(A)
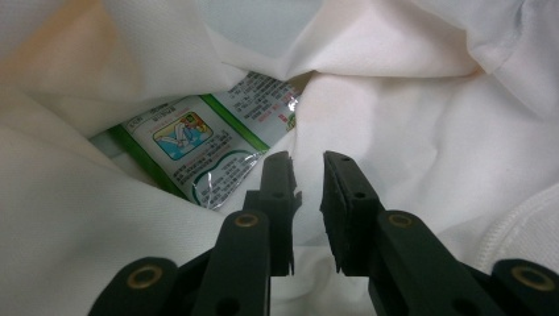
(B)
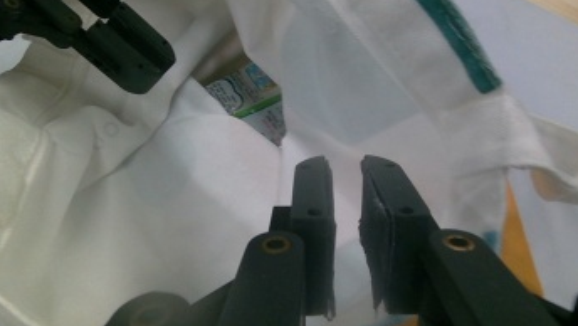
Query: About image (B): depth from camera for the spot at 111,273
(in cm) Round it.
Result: 21 centimeters
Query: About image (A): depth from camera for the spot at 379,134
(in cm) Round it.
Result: 18 centimeters
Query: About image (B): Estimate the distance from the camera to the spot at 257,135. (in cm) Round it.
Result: 22 centimeters
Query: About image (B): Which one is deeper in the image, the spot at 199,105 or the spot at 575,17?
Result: the spot at 575,17
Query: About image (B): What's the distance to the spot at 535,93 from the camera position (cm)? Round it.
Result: 25 centimeters
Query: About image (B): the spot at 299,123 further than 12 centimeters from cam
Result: yes
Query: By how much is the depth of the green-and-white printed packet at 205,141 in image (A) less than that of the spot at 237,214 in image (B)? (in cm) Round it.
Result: 5 centimeters
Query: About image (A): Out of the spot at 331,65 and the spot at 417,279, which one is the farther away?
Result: the spot at 331,65
